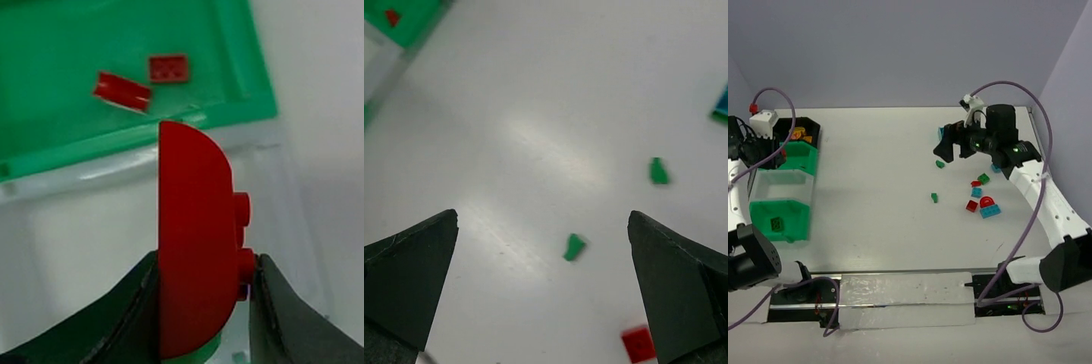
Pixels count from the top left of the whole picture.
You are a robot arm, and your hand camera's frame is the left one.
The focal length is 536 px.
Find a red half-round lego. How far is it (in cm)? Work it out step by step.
Pixel: (198, 225)
Edge pixels: (205, 134), (205, 361)
Size in pixels = 361 - 134 = 227 px
True size ≈ 5.9 cm
Distance = focal length · true size / size in pixels = 536 · 5.9 / 227 = 13.9 cm
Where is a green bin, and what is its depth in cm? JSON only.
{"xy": [246, 45], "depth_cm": 29.8}
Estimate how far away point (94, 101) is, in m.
0.333
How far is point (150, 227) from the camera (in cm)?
34.2
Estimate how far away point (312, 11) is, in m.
0.337
